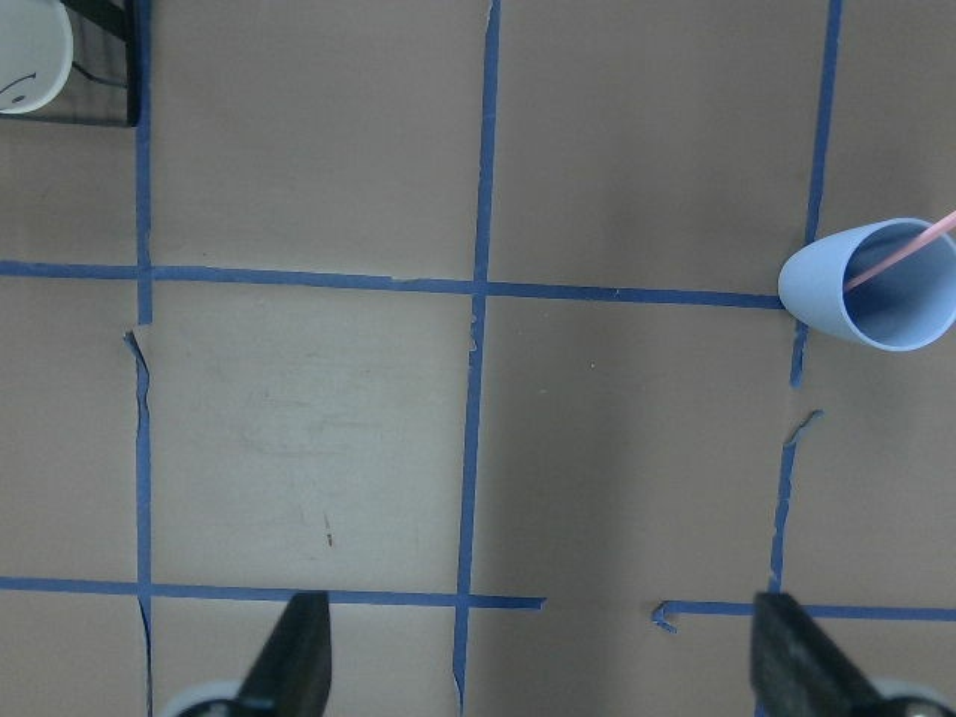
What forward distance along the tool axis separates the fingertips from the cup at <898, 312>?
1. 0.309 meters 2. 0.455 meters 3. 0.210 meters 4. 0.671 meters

1

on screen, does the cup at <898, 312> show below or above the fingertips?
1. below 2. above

2

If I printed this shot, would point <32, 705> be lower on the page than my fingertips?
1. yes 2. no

1

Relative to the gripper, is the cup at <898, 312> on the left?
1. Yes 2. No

2

